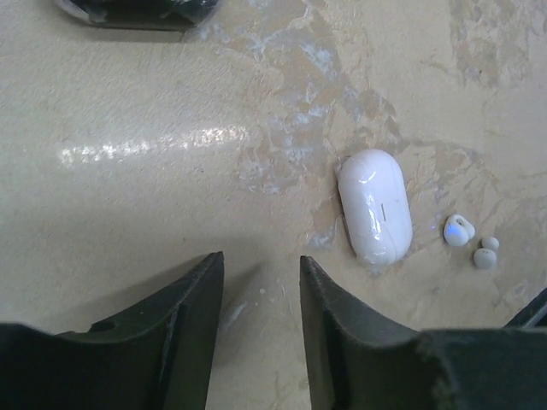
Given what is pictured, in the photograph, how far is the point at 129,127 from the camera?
0.438 feet

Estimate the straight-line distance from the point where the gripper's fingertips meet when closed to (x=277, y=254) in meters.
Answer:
0.023

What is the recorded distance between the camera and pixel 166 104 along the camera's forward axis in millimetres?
141

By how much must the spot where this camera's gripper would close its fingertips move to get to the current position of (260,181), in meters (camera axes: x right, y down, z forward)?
(-0.001, -0.037, 0.017)

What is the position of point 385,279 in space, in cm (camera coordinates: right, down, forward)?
(6.9, 4.6, 21.4)

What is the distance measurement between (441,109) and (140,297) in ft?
0.783

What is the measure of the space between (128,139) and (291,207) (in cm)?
8.4

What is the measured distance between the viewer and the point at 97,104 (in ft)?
0.418

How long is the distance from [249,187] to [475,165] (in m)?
0.211

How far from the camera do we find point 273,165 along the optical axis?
170 mm

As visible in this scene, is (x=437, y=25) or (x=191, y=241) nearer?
(x=191, y=241)

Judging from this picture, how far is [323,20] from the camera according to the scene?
18.8 centimetres

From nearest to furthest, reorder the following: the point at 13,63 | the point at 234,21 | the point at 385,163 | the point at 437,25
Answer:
the point at 13,63 → the point at 234,21 → the point at 385,163 → the point at 437,25

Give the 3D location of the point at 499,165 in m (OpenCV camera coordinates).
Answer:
(0.198, -0.038, 0.297)

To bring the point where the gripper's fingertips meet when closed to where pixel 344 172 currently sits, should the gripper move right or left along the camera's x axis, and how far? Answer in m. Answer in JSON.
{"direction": "right", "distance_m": 0.045}

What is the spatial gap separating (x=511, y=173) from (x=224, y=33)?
292mm

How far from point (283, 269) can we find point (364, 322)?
0.320 ft

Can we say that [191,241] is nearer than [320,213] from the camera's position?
Yes

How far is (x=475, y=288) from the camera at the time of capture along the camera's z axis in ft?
0.900

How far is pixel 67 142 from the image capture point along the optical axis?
12.2 centimetres

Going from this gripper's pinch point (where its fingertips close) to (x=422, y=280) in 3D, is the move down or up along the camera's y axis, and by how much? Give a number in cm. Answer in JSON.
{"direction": "down", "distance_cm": 2.7}

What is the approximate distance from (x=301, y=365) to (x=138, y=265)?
10.2 cm

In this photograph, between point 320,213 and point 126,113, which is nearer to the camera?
point 126,113

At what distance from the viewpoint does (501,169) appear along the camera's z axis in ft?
0.980

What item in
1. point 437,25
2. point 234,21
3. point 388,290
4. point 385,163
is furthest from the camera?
point 437,25

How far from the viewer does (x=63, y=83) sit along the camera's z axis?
0.398ft

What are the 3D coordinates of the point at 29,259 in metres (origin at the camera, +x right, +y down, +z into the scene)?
(-0.088, 0.018, 0.116)
